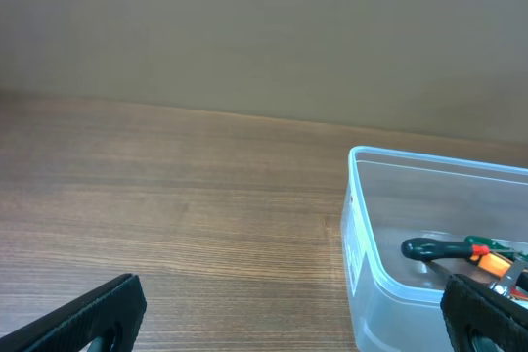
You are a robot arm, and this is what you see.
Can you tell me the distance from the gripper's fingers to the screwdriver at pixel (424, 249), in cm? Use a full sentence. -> The straight-line distance between the gripper tips and the screwdriver at pixel (424, 249) is 25.4 cm.
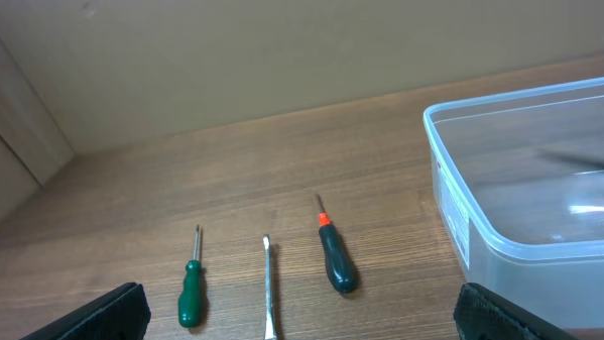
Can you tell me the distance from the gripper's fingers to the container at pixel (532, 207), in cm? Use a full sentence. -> The straight-line distance between the gripper tips and the container at pixel (532, 207) is 30.7 cm.
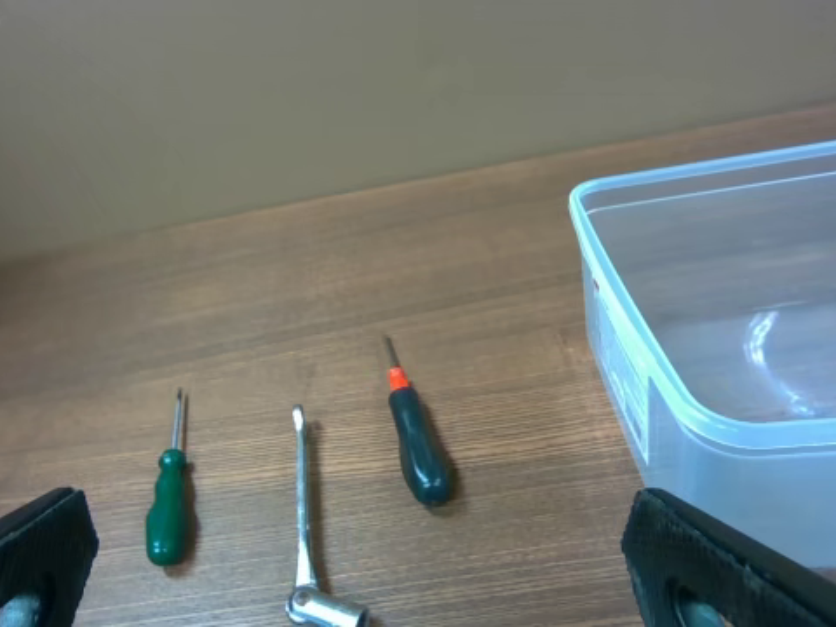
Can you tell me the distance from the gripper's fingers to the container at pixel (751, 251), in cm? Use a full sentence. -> The straight-line distance between the gripper tips and the container at pixel (751, 251) is 31.6 cm.
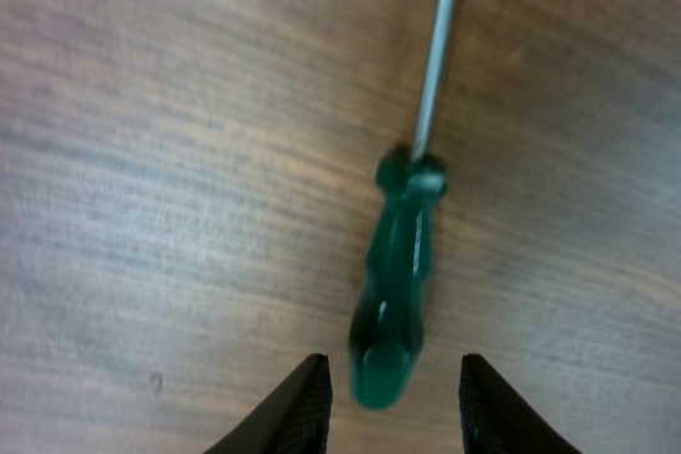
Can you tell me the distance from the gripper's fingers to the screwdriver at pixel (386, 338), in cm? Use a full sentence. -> The straight-line distance between the gripper tips and the screwdriver at pixel (386, 338) is 0.9 cm.
